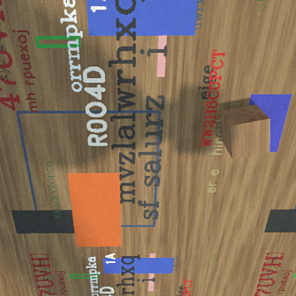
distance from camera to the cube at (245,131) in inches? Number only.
5.7
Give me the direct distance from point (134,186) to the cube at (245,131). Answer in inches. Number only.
2.7
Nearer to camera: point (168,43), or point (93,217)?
point (168,43)
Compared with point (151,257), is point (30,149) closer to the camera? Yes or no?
Yes
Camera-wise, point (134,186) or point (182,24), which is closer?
point (182,24)
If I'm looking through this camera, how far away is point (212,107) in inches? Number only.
6.2
